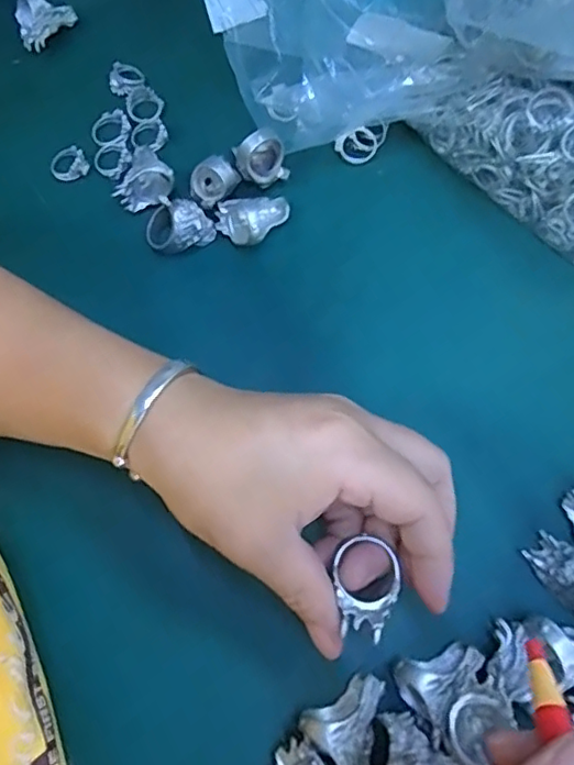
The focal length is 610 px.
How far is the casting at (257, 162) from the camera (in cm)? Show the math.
Opposite edges: (250, 134), (271, 185)
Real size ~ 3.1 cm
Size in the image = sqrt((271 - 250)**2 + (185 - 134)**2) = 55 px
Depth = focal length * real size / size in the image = 610 * 3.1 / 55 = 34.4 cm
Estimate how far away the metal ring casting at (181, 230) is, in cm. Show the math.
Opposite edges: (145, 231), (217, 231)
Real size ~ 3.9 cm
Size in the image = 217 - 145 = 72 px
Depth = focal length * real size / size in the image = 610 * 3.9 / 72 = 33.0 cm
